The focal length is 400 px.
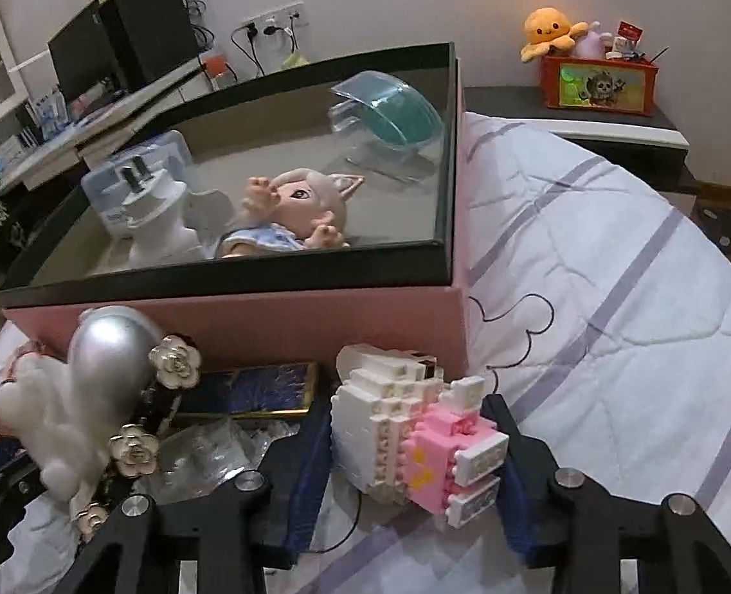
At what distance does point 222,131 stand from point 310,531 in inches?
13.00

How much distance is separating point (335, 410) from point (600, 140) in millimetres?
1000

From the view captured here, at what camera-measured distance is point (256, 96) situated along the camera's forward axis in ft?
0.963

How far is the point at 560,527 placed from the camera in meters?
0.062

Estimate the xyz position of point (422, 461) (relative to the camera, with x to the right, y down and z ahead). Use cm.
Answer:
(1.3, 3.9, 8.7)

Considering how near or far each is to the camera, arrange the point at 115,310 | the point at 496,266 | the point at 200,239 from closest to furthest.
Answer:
the point at 115,310 → the point at 496,266 → the point at 200,239

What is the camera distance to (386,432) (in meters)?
0.093

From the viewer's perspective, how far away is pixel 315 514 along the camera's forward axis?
0.083 metres

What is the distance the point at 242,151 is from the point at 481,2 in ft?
3.495

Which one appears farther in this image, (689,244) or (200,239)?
(200,239)

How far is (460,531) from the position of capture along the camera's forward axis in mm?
95

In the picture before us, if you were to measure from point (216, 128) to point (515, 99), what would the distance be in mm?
988

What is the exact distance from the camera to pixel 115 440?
0.326ft

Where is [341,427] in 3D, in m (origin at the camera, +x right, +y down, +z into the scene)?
(-0.007, 0.035, 0.102)

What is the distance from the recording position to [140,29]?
90.0 centimetres

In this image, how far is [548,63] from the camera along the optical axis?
0.837m

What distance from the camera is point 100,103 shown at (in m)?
1.232

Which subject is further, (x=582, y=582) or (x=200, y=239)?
(x=200, y=239)

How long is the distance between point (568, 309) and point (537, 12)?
3.605 feet

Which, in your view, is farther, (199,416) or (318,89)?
(318,89)

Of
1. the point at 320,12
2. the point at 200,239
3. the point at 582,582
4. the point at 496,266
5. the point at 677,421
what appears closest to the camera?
the point at 582,582

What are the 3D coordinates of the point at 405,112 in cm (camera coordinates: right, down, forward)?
(2.0, -10.3, 20.3)

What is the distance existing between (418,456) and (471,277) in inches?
3.54
